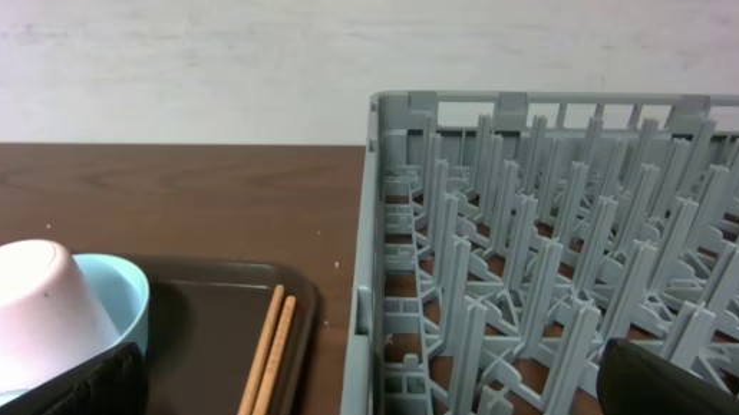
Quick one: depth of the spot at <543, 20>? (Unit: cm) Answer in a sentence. Measured from the camera, the spot at <543, 20> is 52.9 cm away.
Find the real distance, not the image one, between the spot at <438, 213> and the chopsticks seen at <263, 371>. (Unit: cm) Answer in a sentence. A straight line from the spot at <438, 213> to the chopsticks seen at <263, 371> would be 19.9 cm long.
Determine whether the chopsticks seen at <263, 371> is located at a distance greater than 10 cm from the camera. Yes
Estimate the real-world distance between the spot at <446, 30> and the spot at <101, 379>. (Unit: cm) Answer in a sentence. Measured point to point, the spot at <446, 30> and the spot at <101, 379> are 53.2 cm apart.
